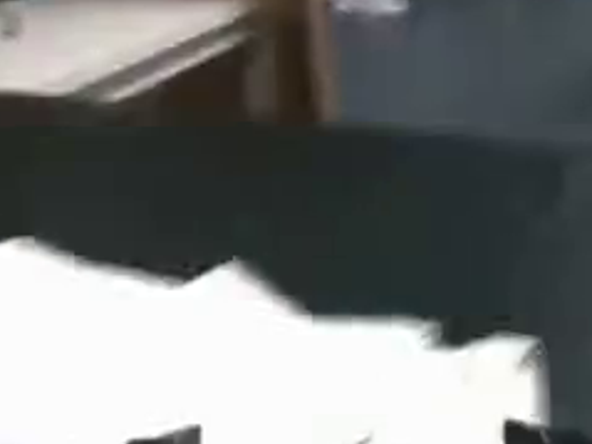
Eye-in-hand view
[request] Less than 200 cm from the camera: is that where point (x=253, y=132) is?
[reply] yep
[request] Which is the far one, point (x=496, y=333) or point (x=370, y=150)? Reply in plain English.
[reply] Between point (x=496, y=333) and point (x=370, y=150), the one lying at greater depth is point (x=370, y=150).
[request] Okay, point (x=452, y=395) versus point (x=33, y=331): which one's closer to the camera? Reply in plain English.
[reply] Between point (x=33, y=331) and point (x=452, y=395), the nearer to the camera turns out to be point (x=452, y=395).
